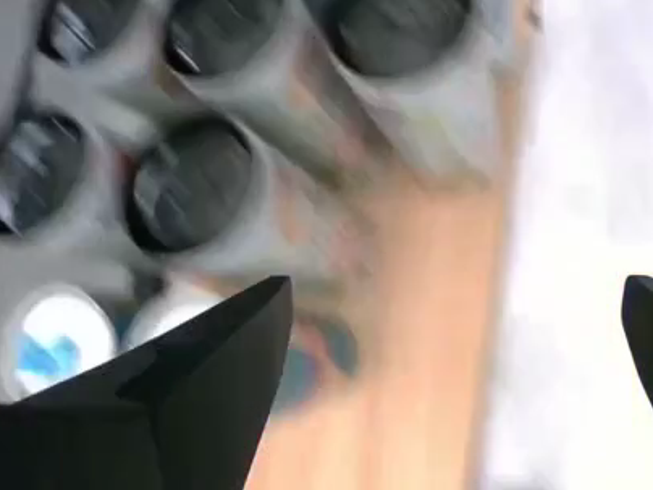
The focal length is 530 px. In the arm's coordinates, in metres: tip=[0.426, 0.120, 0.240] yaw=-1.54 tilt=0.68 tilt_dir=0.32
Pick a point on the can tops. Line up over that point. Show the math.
Can tops: pixel (220, 21)
Going straight down, the gripper lands at: (505, 342)
Gap right in the image ≈ -0.090 m
Gap up in the image ≈ 0.110 m
Image right, in the arm's axes = (cos(yaw), sin(yaw)) = (cos(-1.54), sin(-1.54)) = (0.031, -1.000)
Image up, in the arm's axes = (-sin(yaw), cos(yaw)) = (1.000, 0.031)
Move = gap right × image right + gap up × image up = -0.090 × (0.031, -1.000) + 0.110 × (1.000, 0.031) = (0.107, 0.093) m
New position = tip + move = (0.426, 0.120) + (0.107, 0.093) = (0.533, 0.213) m
Length of the move = √(0.107² + 0.093²) = 0.142 m
Lined up already (within 0.02 m)? 0.142 ≥ 0.02, so no
